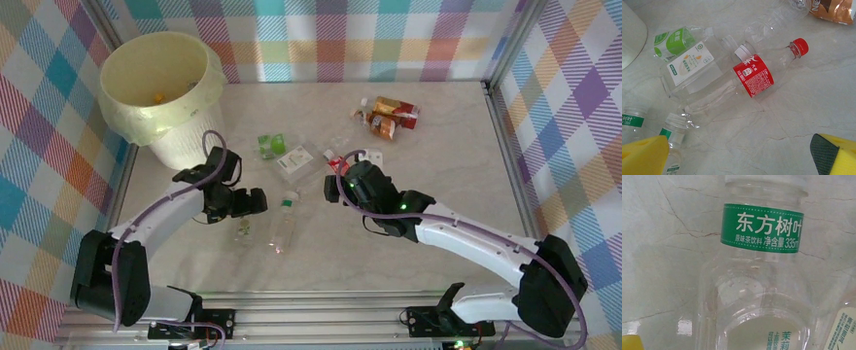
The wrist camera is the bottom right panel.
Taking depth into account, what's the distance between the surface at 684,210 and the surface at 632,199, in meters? That's roughly 0.028 meters.
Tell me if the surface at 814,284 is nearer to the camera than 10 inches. yes
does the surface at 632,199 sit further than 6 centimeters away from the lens yes
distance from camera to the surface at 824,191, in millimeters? The depth is 145 millimeters.
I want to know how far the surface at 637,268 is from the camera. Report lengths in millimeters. The depth is 135 millimeters.
